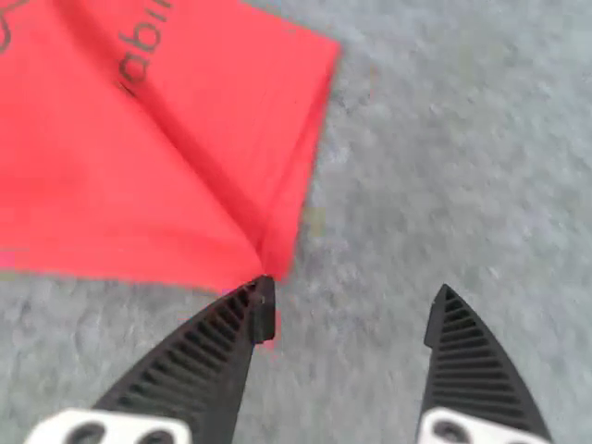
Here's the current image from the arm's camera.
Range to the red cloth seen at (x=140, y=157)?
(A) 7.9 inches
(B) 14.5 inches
A
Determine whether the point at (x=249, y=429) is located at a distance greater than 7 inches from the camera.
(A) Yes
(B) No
A
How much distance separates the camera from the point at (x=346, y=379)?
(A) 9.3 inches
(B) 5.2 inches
A
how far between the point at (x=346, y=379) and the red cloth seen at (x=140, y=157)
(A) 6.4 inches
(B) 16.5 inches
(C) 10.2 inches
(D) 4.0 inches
A
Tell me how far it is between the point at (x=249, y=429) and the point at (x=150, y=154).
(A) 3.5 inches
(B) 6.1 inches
B
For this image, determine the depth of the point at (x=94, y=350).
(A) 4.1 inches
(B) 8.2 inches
B
